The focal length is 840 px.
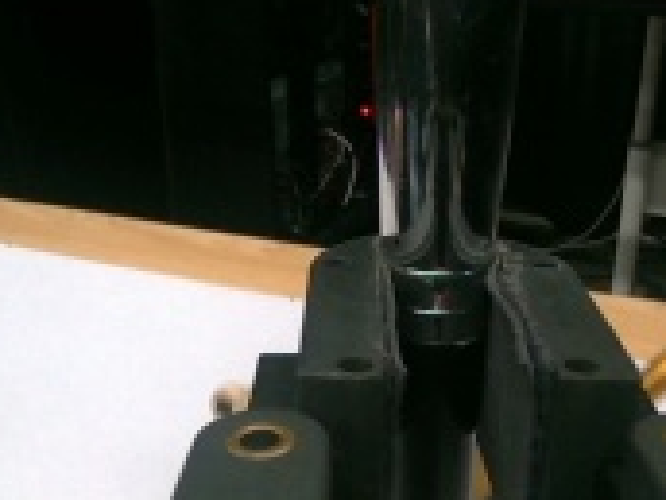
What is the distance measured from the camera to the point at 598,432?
0.075m

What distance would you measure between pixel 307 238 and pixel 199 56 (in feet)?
1.706

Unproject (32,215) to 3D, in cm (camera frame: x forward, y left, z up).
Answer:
(61.7, 21.6, 2.5)

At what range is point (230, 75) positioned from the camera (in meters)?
1.542

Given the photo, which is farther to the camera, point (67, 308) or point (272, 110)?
point (272, 110)

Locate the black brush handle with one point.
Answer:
(447, 79)

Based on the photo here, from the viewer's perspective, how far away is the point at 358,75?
6.708ft

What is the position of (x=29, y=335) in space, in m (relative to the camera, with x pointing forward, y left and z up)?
(0.419, 0.149, -0.042)

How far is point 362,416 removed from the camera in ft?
0.241

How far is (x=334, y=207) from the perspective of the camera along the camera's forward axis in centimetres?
198.8

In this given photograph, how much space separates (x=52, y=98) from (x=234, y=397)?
4.712 ft

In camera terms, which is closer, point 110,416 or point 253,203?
point 110,416

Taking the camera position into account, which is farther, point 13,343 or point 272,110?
point 272,110

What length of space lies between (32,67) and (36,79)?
2.0cm

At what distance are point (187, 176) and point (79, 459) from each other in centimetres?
123.2

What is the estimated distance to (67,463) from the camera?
0.325m

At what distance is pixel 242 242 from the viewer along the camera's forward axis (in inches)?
21.91

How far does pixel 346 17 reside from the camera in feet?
6.569
